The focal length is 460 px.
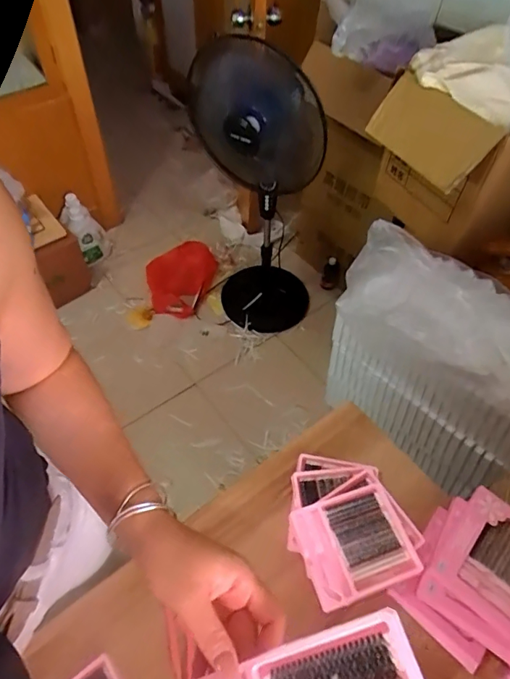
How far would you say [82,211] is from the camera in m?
2.01

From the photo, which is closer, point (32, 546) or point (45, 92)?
point (32, 546)

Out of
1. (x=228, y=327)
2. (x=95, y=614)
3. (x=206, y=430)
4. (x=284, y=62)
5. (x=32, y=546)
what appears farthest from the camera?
(x=228, y=327)

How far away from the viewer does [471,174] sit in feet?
3.37

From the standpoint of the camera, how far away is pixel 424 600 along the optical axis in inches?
25.40

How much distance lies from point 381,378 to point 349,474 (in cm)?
52.5

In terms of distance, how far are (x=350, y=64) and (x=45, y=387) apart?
1361 mm

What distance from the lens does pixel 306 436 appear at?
34.91 inches

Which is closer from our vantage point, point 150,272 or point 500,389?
point 500,389

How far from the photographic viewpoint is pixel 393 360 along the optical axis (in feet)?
3.79

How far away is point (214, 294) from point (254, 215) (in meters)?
0.40

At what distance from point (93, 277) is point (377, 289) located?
137.3cm

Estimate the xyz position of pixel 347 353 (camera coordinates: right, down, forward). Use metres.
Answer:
(0.257, 0.039, 1.283)

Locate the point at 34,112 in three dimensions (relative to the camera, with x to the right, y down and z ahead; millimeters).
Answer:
(-889, -915, 1856)

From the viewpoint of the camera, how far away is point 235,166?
1240 millimetres

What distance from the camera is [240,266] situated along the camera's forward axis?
6.759ft

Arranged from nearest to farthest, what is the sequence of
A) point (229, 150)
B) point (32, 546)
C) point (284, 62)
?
point (32, 546)
point (284, 62)
point (229, 150)

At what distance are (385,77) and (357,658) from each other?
52.58 inches

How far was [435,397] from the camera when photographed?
1.14 metres

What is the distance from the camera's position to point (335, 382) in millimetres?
1407

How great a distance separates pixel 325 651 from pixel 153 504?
0.548 ft

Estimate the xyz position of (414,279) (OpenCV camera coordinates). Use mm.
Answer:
(350, -132, 1015)

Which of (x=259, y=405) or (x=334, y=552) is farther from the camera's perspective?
(x=259, y=405)
